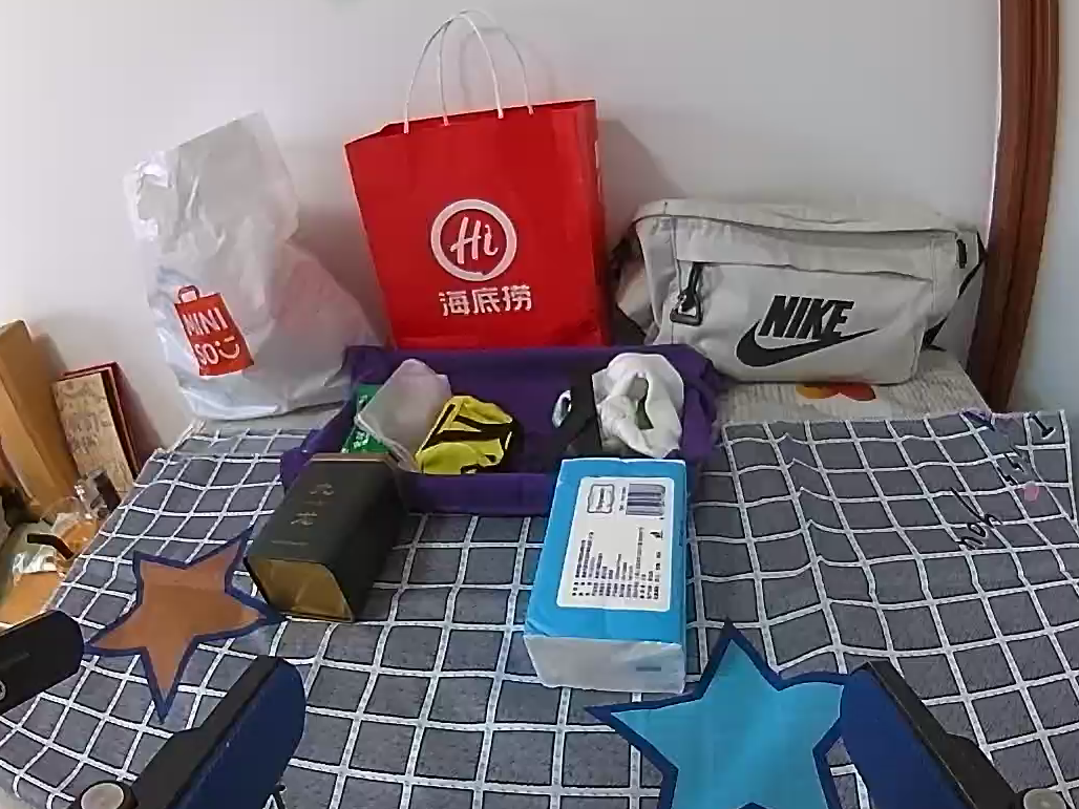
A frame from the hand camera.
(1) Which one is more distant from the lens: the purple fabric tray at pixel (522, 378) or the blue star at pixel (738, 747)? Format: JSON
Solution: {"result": "purple fabric tray"}
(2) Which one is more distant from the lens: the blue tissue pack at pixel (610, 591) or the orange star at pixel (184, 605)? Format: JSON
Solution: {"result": "orange star"}
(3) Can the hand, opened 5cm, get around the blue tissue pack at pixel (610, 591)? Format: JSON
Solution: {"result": false}
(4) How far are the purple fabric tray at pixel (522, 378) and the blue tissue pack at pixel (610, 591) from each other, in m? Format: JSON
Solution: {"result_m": 0.342}
